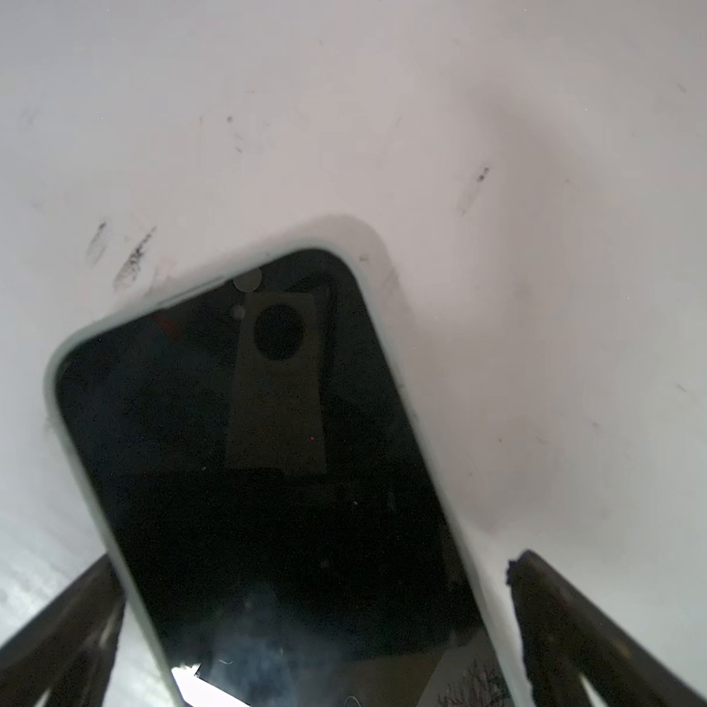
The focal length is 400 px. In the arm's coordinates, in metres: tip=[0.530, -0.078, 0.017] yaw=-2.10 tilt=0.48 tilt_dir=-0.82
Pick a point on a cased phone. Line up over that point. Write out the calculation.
Cased phone: at (274, 459)
Spot straight below the gripper: (316, 570)
Offset right in the picture: about -0.009 m
Offset up in the picture: about 0.026 m
Picture right, in the arm's axes = (cos(yaw), sin(yaw)) = (cos(-2.10), sin(-2.10)) = (-0.505, -0.863)
Picture up, in the arm's axes = (-sin(yaw), cos(yaw)) = (0.863, -0.505)
Move = offset right * picture right + offset up * picture up = -0.009 * (-0.505, -0.863) + 0.026 * (0.863, -0.505) = (0.027, -0.005) m
New position = tip + move = (0.530, -0.078) + (0.027, -0.005) = (0.557, -0.083) m
Length of the move = sqrt(0.027^2 + (-0.005)^2) = 0.027 m
Lined up before moving (within 0.02 m)? 0.027 >= 0.02, so no
